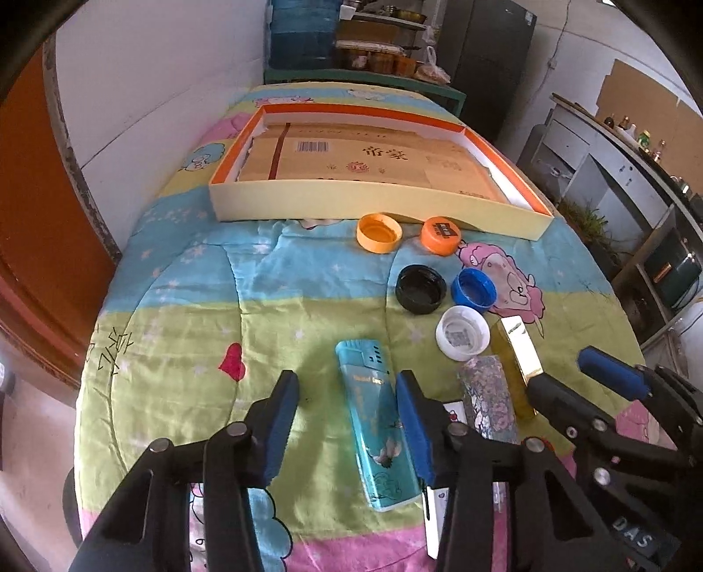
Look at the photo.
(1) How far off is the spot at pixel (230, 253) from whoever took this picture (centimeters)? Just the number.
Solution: 16.4
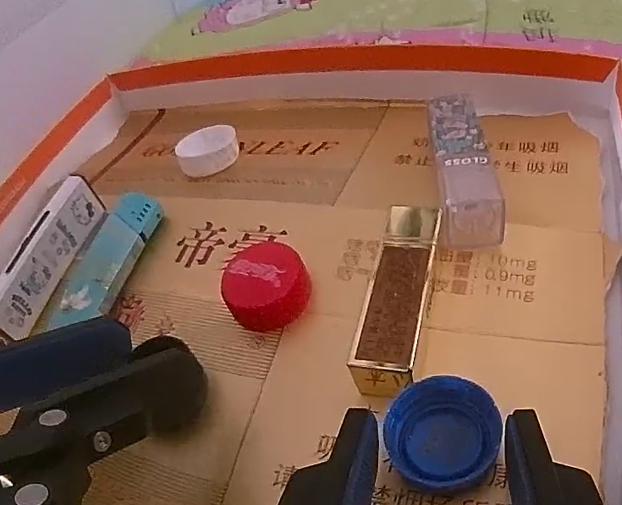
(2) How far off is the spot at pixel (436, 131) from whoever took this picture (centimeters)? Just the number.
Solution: 19.6
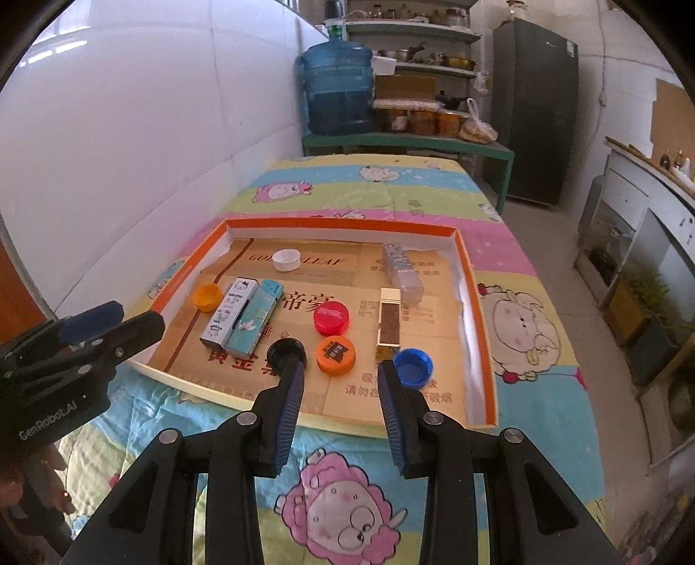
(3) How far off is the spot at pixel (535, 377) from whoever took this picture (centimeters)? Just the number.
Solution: 17.8
